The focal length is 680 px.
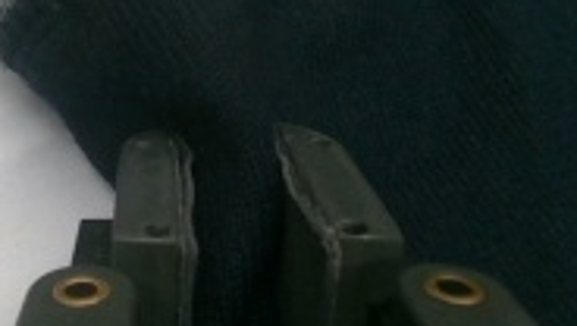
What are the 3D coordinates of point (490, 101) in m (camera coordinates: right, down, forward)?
(0.028, -0.009, 0.104)

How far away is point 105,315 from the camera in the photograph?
0.203 feet

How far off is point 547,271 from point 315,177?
0.033 m

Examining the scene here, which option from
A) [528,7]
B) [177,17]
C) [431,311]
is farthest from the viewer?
[528,7]

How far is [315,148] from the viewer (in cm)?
9.1

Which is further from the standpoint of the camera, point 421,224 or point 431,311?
point 421,224

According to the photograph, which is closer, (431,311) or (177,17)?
(431,311)

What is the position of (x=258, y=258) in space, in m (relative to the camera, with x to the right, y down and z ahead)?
(-0.004, 0.012, 0.085)

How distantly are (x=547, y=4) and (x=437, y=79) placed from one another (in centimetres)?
2.7

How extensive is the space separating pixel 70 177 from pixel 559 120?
0.248ft

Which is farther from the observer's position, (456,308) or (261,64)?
(261,64)

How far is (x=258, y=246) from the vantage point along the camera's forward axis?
0.280 ft

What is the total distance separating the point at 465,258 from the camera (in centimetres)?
9.2

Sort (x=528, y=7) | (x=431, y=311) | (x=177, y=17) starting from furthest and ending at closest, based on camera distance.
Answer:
(x=528, y=7) → (x=177, y=17) → (x=431, y=311)

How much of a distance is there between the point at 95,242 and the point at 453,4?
67mm

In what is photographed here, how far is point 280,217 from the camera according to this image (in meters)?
0.088

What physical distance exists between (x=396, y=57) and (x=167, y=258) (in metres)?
0.049

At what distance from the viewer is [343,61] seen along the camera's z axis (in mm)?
101

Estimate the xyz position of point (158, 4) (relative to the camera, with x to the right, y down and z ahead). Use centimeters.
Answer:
(-1.7, -2.1, 8.9)

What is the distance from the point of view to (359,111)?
3.88 inches

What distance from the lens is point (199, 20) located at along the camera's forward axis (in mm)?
91

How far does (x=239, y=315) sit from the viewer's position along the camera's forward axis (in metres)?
0.083
